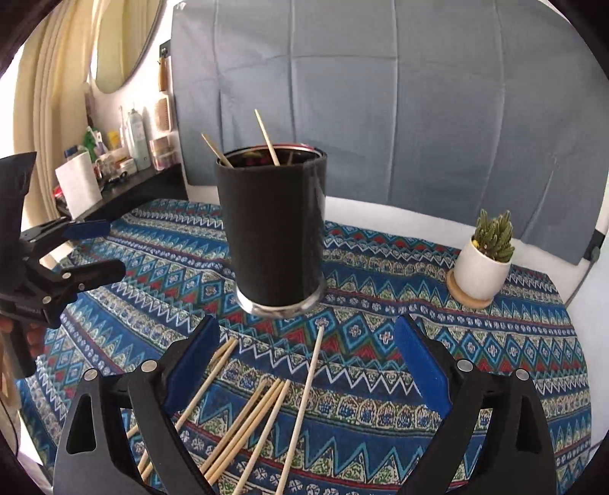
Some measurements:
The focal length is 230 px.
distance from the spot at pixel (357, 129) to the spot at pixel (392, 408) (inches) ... 17.3
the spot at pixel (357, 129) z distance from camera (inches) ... 15.5
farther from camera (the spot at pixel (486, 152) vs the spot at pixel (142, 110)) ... spot at pixel (142, 110)
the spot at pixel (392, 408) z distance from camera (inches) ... 6.4
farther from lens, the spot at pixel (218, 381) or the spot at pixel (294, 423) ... spot at pixel (218, 381)
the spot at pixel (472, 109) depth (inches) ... 10.9
